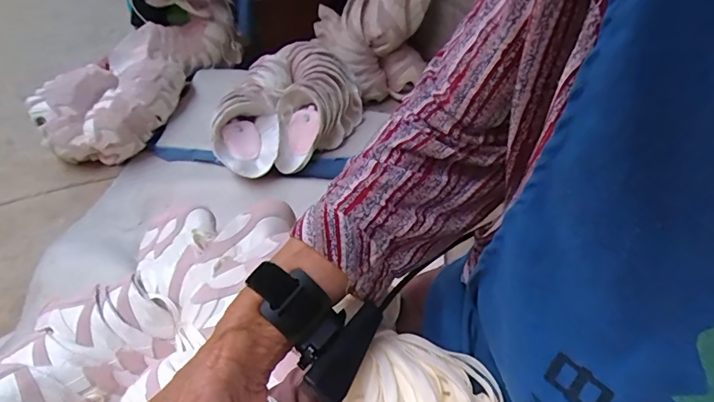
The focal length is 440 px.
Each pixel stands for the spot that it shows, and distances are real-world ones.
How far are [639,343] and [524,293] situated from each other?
55 millimetres

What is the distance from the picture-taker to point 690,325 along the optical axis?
18.2 centimetres

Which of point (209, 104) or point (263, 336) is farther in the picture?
point (209, 104)

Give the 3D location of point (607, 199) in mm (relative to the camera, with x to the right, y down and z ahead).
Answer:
(108, -1, 192)

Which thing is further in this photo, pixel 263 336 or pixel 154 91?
pixel 154 91

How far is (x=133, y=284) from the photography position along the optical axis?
2.171ft

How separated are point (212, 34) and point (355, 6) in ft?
1.698

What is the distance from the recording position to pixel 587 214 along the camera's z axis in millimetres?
201

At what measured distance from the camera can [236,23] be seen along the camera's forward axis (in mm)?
1514

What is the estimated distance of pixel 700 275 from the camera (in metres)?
0.173

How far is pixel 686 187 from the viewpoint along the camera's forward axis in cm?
16.8

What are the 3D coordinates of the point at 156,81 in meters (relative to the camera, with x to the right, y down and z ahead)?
(-0.567, -0.337, 1.253)

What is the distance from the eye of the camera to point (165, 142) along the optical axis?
122.1 cm

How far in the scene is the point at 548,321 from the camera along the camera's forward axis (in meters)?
0.225

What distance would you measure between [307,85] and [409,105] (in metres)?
0.892

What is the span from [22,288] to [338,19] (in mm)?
1006

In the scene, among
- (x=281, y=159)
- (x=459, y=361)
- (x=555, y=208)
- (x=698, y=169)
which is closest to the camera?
(x=698, y=169)

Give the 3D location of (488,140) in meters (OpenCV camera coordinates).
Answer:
(0.087, -0.040, 0.292)

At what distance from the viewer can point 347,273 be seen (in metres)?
0.286

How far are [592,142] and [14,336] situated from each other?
0.974 metres

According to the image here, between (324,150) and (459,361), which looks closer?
(459,361)

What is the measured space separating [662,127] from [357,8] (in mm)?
1204

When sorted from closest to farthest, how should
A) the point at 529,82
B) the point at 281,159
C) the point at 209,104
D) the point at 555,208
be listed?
the point at 555,208, the point at 529,82, the point at 281,159, the point at 209,104
